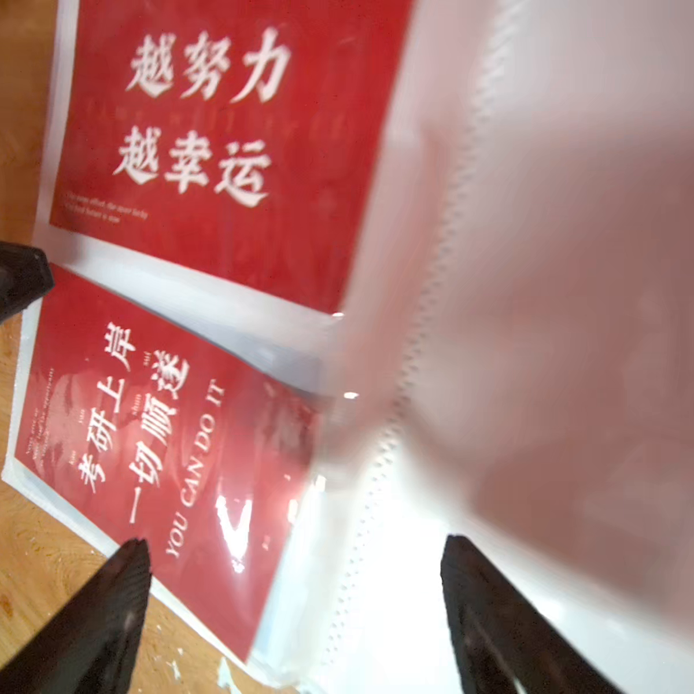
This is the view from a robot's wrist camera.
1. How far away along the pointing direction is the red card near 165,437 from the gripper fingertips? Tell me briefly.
Close to 6.1 cm.
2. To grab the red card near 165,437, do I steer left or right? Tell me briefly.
Left, as far as I can tell.
